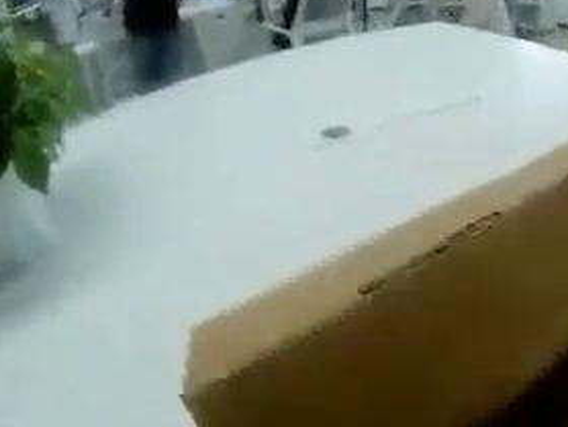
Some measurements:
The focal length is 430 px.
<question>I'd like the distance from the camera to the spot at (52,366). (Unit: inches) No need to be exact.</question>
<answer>14 in</answer>
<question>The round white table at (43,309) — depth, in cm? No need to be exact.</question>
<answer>42 cm</answer>
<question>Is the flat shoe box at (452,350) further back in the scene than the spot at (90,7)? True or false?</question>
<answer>false</answer>
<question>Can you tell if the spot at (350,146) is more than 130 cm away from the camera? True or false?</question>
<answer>false</answer>
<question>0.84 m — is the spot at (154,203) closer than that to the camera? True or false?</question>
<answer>true</answer>
